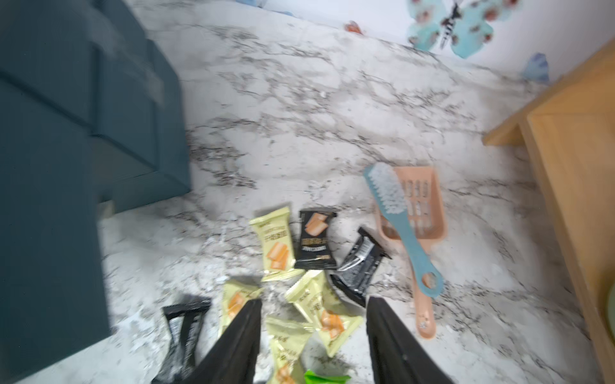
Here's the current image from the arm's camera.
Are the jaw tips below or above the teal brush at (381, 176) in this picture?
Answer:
Below
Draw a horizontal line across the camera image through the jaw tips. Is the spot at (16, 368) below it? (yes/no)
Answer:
Yes
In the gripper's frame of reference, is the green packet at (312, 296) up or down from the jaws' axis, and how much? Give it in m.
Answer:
Down 0.134 m
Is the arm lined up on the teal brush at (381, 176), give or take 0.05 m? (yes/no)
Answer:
No
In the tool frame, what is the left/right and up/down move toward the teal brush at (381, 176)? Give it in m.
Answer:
Right 0.092 m, then down 0.022 m
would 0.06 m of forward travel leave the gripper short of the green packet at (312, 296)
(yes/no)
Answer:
Yes
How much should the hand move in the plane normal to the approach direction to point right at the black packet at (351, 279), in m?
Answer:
Right 0.050 m, then down 0.119 m
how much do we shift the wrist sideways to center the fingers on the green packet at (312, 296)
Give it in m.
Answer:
Right 0.003 m
